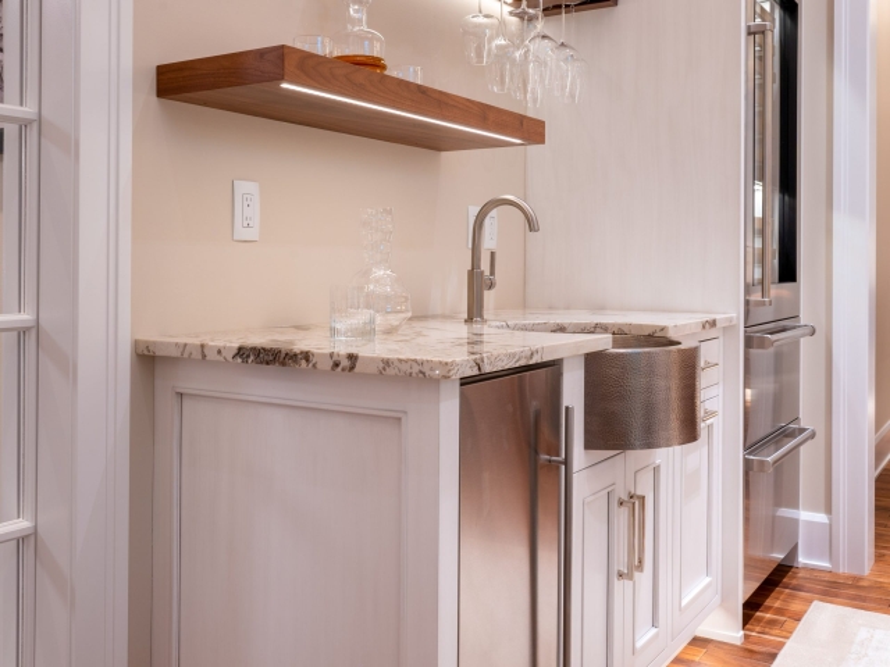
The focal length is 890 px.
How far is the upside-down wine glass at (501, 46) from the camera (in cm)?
220.7
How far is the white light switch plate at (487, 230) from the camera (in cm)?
261.7
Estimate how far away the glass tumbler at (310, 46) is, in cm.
168.1
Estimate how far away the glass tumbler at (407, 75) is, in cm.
189.7
